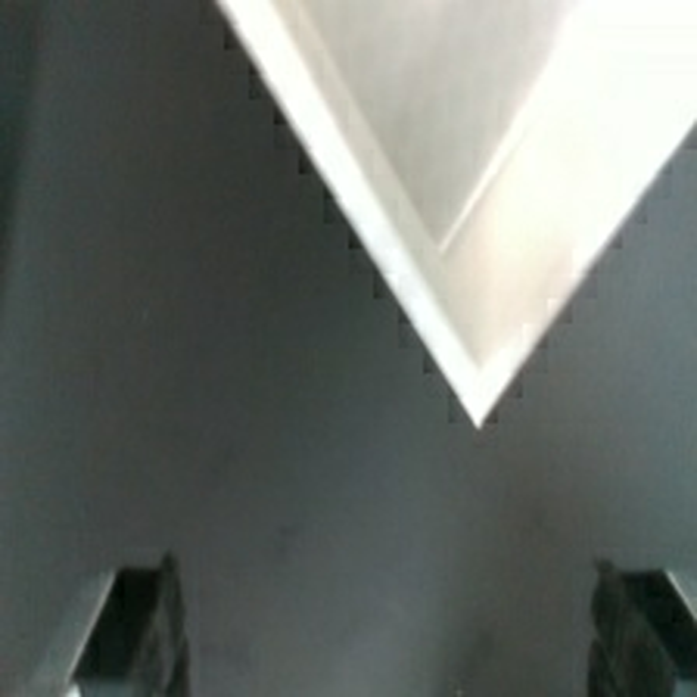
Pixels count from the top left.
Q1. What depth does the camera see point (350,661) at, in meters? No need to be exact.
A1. 0.16 meters

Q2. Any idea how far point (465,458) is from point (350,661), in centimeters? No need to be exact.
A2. 6 centimeters

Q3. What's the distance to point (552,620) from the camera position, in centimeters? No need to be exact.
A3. 16 centimeters

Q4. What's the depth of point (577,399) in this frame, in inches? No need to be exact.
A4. 6 inches

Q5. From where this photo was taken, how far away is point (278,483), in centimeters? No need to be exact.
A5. 15 centimeters

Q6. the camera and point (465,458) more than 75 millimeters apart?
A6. Yes

